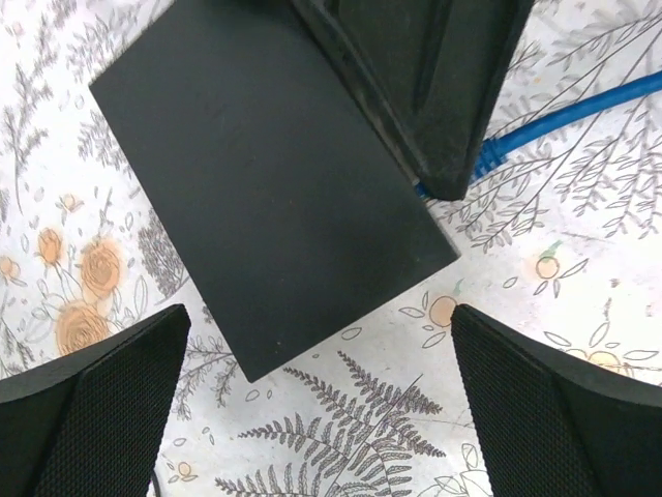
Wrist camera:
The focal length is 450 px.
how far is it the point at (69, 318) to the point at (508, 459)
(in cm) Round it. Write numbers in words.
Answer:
twenty-four centimetres
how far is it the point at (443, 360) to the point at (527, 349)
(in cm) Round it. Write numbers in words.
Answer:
nine centimetres
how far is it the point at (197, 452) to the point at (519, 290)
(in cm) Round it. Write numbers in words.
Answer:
seventeen centimetres
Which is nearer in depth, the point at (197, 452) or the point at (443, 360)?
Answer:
the point at (443, 360)
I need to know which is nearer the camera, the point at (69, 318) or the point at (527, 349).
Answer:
the point at (527, 349)
